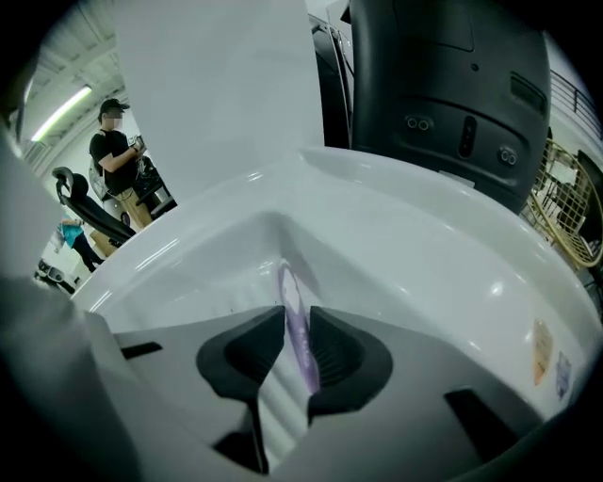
the surface at (288, 125) distance from lens: 16.7 cm
the surface at (321, 168) depth: 16.2 cm
spatial distance the surface at (223, 182) to the surface at (288, 125): 11.8 cm
depth at the surface at (381, 131): 27.0 cm
the surface at (373, 160)/the surface at (303, 151) closer to camera: The surface at (373, 160)
the surface at (223, 182) or the surface at (189, 177) farther away: The surface at (223, 182)
